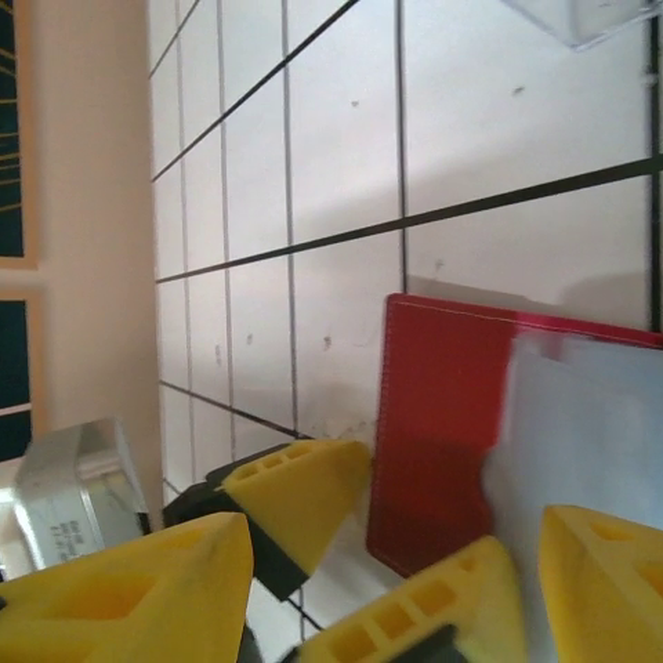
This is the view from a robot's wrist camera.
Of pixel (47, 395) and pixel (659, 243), pixel (47, 395) is higher.
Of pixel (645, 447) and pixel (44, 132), pixel (44, 132) is higher.
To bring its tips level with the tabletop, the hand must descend 8 cm.
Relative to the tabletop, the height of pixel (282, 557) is 4 cm.
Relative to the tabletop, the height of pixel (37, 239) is 10 cm.
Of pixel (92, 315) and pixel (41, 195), pixel (41, 195) is higher.
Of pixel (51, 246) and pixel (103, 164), pixel (103, 164) is lower.
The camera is 13 cm above the tabletop.
